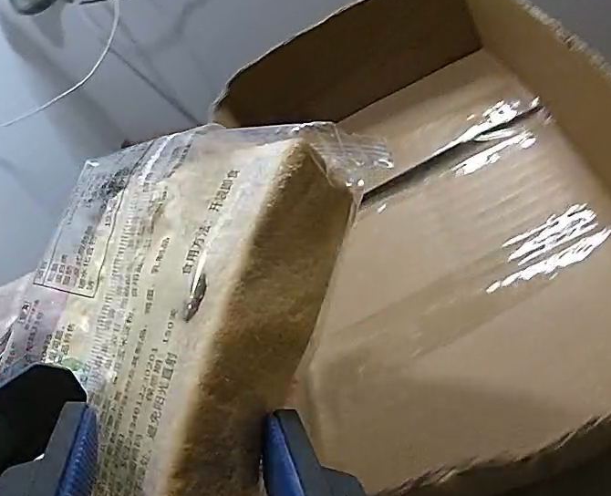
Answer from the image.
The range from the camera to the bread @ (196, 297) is 5 in.
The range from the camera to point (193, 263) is 5 in.
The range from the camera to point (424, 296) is 9 in.
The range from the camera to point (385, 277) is 10 in.
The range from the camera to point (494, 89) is 11 in.
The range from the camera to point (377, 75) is 13 in.
